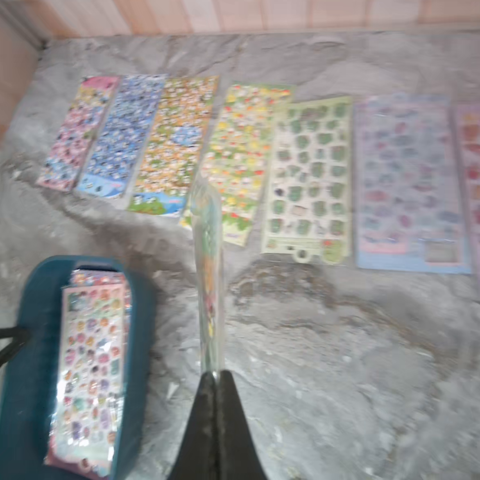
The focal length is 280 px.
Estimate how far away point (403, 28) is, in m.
0.348
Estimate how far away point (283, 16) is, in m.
0.417
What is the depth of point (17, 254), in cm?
48.5
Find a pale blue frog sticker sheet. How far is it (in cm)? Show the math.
Location: (129, 120)
Opposite edges: (98, 195), (147, 75)
Size in the image = sqrt((147 - 98)^2 + (195 - 75)^2) = 130 px
Actual size ≈ 22.2 cm
Distance from the camera = focal length * actual size / size in the image = 280 * 22.2 / 130 = 47.8 cm
